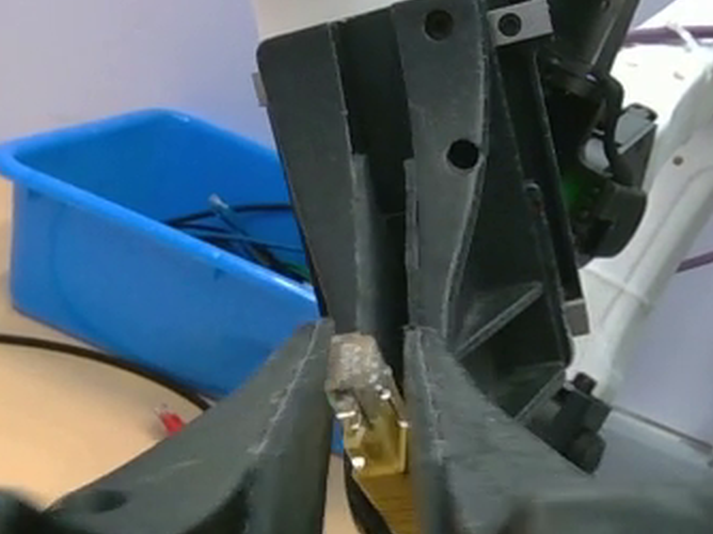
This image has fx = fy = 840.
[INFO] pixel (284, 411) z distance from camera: 0.100 metres
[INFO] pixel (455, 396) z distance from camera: 0.104 metres
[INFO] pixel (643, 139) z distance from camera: 0.351 metres
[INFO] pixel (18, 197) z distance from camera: 0.615 metres
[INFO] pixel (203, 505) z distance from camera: 0.071 metres
